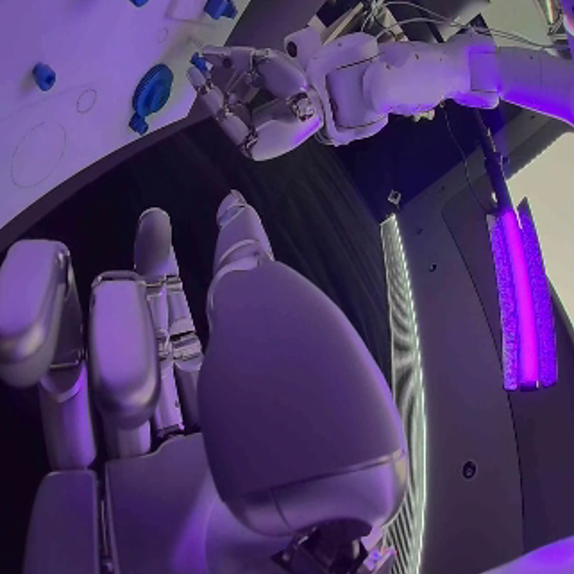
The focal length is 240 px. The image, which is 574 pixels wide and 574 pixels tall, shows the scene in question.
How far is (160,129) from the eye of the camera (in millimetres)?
351

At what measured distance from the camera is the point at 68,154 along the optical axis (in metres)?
0.17

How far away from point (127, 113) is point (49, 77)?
6.47 inches

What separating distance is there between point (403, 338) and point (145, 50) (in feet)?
9.11

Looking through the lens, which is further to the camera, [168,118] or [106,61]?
[168,118]

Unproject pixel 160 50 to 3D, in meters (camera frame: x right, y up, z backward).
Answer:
(-0.129, 0.218, -0.196)

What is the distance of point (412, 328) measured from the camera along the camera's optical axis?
8.443ft

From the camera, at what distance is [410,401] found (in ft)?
6.96

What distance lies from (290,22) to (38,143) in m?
0.59

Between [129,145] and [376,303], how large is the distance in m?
2.27

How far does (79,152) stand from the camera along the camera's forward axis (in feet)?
0.60

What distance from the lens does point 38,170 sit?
0.14 metres

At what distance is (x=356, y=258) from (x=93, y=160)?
2.00 metres

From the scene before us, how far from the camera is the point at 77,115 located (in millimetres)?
148

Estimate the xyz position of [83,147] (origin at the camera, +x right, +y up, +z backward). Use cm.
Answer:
(-21.8, 13.0, -18.5)

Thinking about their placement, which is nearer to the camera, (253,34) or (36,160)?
(36,160)

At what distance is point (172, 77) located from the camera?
0.24m

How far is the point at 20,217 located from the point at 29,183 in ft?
0.17

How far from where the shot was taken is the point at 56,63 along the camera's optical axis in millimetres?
92

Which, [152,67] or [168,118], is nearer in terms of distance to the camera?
[152,67]

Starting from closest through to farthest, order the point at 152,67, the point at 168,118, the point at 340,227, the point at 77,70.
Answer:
the point at 77,70
the point at 152,67
the point at 168,118
the point at 340,227

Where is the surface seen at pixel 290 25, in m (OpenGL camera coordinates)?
(0.042, 0.529, -0.487)

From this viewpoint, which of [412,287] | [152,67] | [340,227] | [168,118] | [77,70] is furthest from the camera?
[412,287]
